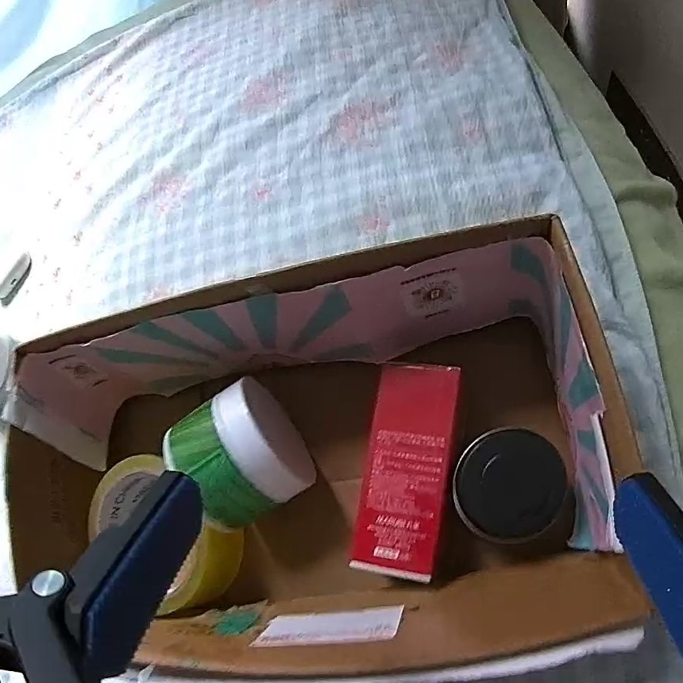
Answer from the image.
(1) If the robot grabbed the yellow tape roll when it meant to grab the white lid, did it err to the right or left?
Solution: Left.
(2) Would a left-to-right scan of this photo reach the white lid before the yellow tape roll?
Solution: No.
